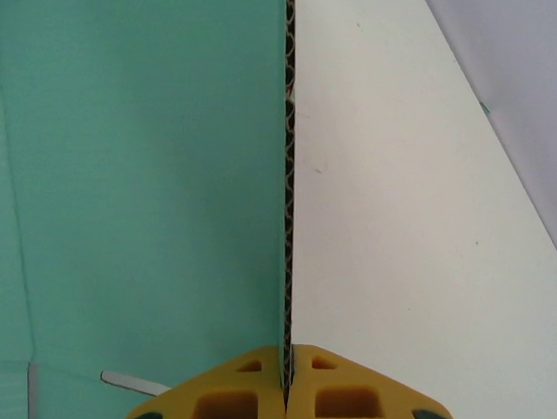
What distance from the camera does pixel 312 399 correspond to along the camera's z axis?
0.223 ft

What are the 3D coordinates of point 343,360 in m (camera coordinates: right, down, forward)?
(0.013, 0.031, 0.081)

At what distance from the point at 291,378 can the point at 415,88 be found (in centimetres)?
32.5

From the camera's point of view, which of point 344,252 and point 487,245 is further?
point 487,245

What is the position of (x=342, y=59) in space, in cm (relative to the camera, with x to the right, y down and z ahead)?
(4.8, -11.4, 30.0)

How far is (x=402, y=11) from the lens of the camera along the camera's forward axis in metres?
0.361

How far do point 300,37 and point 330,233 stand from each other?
0.140 meters

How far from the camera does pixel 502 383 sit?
1.037ft

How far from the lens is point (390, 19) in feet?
1.139

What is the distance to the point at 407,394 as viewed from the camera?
0.222 ft

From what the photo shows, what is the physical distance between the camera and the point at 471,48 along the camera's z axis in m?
0.407

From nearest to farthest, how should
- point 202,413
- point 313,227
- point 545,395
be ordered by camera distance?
point 202,413 < point 313,227 < point 545,395

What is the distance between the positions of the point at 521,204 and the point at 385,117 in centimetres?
20.0

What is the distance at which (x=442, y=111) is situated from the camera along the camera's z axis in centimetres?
35.7

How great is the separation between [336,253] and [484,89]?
0.287 meters

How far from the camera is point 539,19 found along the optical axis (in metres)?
0.359

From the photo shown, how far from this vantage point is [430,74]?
0.361 meters

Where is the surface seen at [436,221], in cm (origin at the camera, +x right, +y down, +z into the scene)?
(12.8, 0.9, 31.7)

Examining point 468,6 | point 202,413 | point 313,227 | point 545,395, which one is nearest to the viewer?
point 202,413

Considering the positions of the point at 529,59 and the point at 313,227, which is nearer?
the point at 313,227

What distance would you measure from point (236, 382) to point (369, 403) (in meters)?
0.025

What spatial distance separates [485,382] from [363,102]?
241mm

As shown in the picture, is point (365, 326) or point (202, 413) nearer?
point (202, 413)
